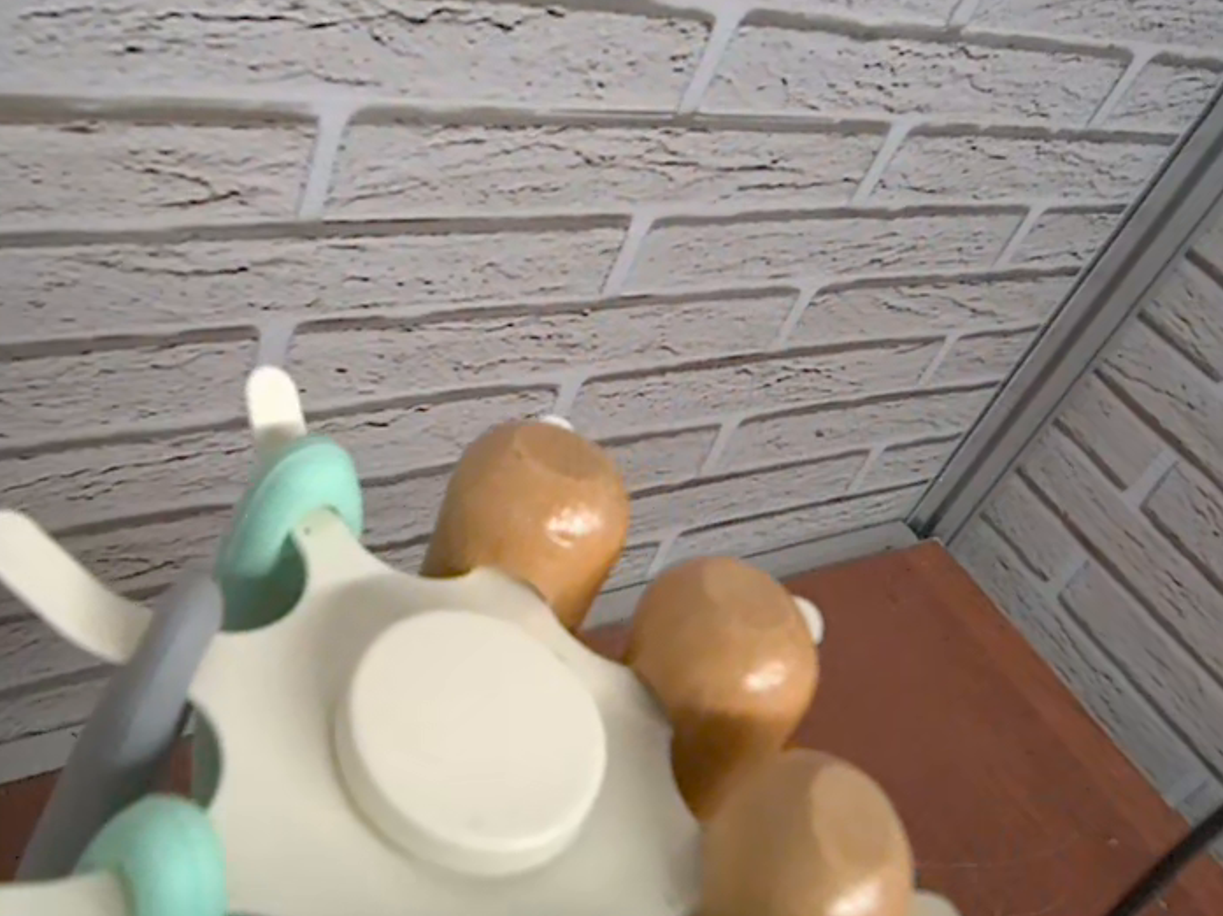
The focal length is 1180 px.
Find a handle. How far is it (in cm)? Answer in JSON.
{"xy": [513, 472], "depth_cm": 13.8}
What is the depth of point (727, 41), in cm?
47.8
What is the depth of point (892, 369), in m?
0.742
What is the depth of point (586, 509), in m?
0.138
